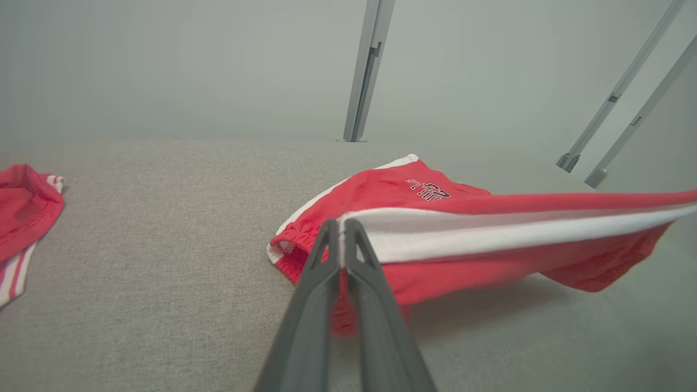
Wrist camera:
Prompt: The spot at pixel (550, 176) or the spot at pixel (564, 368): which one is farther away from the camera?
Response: The spot at pixel (550, 176)

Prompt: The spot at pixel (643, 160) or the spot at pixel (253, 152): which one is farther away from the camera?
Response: The spot at pixel (643, 160)

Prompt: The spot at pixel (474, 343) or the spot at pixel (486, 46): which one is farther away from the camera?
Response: The spot at pixel (486, 46)

